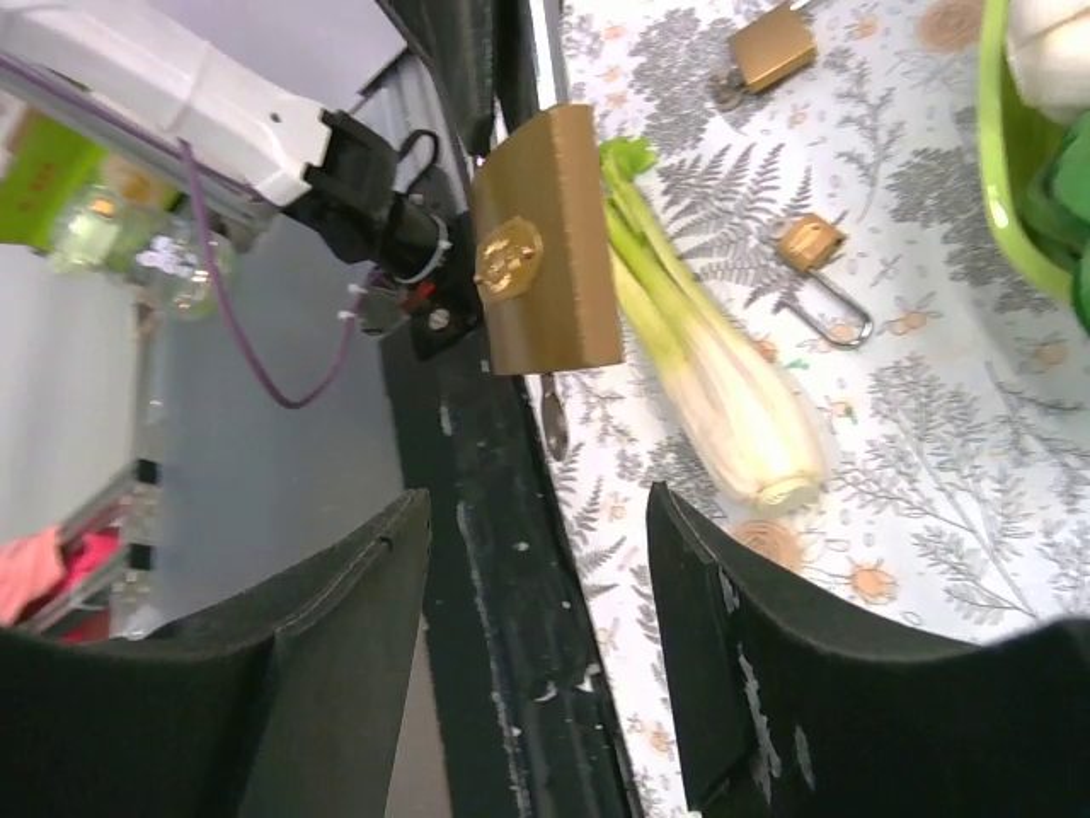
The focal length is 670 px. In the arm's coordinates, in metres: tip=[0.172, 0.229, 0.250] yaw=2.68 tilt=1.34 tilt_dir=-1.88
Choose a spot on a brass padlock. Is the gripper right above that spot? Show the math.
Brass padlock: pixel (539, 220)
Spot straight below the gripper: (812, 619)
Gap right in the picture ≈ 0.021 m (measured parallel to the ground, though from here the point appears left of the landing spot)
Gap up in the picture ≈ 0.046 m
Picture right, in the arm's axes = (cos(yaw), sin(yaw)) = (cos(2.68), sin(2.68)) = (-0.895, 0.445)
Picture up, in the arm's axes = (-sin(yaw), cos(yaw)) = (-0.445, -0.895)
Move = gap right · picture right + gap up · picture up = 0.021 · (-0.895, 0.445) + 0.046 · (-0.445, -0.895) = (-0.039, -0.032) m
Goal = tip + move = (0.172, 0.229) + (-0.039, -0.032) = (0.133, 0.197) m
Distance to move = √((-0.039)² + (-0.032)²) = 0.050 m
Lined up (within 0.02 m)? 0.050 ≥ 0.02, so no
